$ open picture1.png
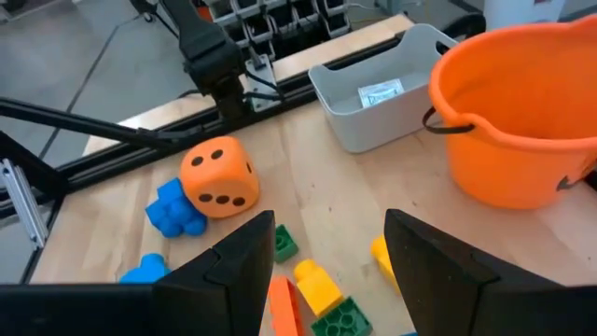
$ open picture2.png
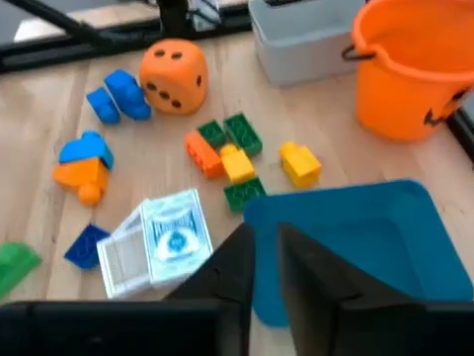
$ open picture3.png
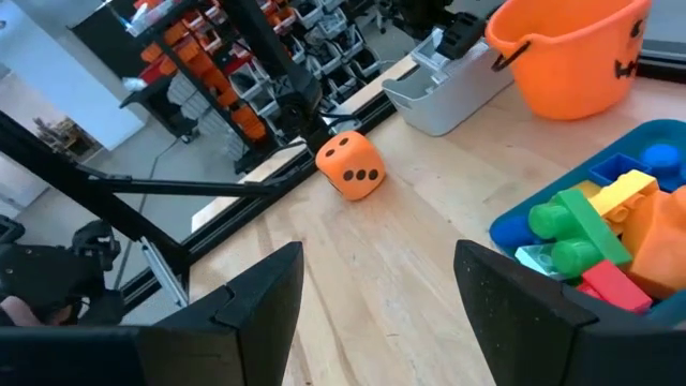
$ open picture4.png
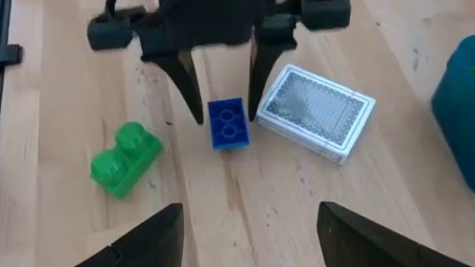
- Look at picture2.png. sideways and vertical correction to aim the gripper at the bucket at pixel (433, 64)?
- Right by 26.2 centimeters; up by 5.2 centimeters
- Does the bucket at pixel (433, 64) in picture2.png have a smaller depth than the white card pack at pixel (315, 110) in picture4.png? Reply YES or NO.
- NO
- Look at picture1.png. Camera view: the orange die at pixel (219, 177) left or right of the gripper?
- Left
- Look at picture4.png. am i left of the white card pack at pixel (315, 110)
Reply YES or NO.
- YES
